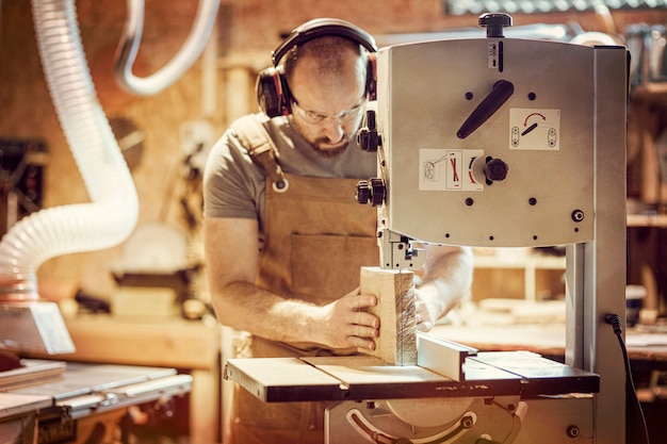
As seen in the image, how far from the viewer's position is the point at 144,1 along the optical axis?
509cm

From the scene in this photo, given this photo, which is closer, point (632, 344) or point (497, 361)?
point (497, 361)

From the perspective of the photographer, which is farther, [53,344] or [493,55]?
[53,344]

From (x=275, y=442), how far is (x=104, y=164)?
1.57m

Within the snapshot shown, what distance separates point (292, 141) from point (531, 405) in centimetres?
106

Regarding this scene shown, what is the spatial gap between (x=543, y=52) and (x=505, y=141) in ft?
0.63

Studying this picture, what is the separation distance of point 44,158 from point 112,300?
1053 mm

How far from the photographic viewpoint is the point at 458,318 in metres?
3.71

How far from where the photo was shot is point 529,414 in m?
1.64

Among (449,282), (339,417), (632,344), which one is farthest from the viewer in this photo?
(632,344)

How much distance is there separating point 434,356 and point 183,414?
3270 millimetres

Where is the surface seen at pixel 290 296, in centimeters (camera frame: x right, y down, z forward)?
(-12, 20, 237)

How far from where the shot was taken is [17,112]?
5281 mm

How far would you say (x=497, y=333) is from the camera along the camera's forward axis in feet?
11.3

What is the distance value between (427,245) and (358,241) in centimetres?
22

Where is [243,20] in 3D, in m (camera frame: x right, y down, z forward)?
(-0.51, -1.13, 4.96)

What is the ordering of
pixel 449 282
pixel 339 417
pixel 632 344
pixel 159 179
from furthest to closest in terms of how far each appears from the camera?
pixel 159 179 > pixel 632 344 > pixel 449 282 > pixel 339 417

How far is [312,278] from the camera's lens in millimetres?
2373

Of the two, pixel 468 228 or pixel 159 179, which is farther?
pixel 159 179

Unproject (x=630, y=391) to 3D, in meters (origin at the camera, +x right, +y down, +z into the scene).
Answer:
(0.59, 0.34, 1.77)

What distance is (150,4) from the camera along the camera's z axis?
5.09 metres

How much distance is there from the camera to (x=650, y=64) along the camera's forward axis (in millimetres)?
4090

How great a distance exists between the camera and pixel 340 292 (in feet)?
7.79
